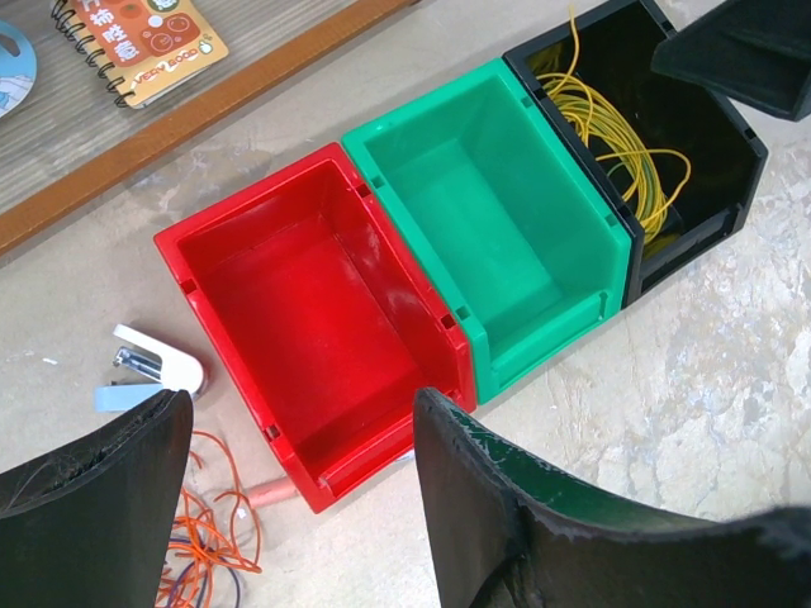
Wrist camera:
Question: Approach-axis distance from fingertips to the black bin seen at (684, 119), please. Roughly is fine.
Answer: 27cm

Question: how far the spiral notebook seen at (147, 41) from gripper fingers
Roughly is fine.
Answer: 33cm

Question: The black bin seen at (684, 119), relative to the gripper: left side or right side?
Answer: right

